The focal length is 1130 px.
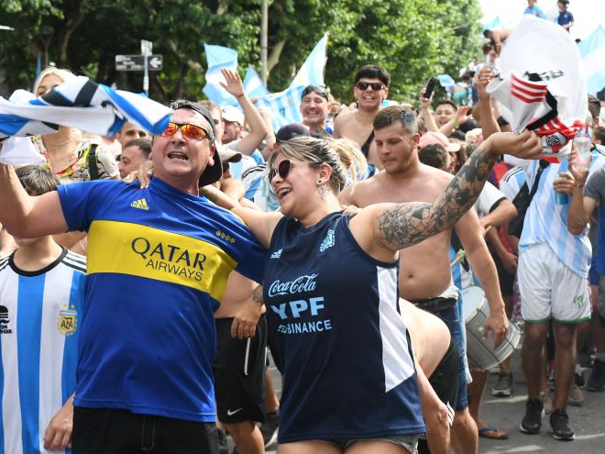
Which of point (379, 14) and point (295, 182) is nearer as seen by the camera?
point (295, 182)

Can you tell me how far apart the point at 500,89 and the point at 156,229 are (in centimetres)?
135

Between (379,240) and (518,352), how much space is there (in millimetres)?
7486

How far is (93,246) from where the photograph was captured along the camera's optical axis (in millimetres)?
4280

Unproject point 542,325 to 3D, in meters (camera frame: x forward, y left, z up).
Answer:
(8.65, -1.81, -0.74)

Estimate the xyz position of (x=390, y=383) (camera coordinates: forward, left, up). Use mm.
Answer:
(4367, -338, -601)

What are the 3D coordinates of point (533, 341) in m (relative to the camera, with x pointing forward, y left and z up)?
(8.46, -1.70, -0.85)

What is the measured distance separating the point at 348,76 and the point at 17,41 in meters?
12.4

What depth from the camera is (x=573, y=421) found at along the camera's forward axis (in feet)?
28.0

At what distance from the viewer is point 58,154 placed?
20.7ft

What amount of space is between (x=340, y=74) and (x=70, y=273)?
35710mm

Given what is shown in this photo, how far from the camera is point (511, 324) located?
762cm

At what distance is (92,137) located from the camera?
666 cm

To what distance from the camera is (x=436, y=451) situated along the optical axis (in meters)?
5.49

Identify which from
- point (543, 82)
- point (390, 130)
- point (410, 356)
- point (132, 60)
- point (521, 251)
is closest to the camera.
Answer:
point (543, 82)

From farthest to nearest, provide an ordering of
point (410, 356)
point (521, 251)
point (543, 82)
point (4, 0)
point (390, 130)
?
point (4, 0) > point (521, 251) > point (390, 130) > point (410, 356) > point (543, 82)

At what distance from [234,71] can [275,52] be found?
26.9m

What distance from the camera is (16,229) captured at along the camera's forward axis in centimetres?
423

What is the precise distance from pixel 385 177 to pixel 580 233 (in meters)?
2.61

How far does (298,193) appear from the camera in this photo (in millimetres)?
4500

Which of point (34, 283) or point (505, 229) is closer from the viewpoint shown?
point (34, 283)

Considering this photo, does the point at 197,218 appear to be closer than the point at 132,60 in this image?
Yes

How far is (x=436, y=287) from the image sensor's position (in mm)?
6373
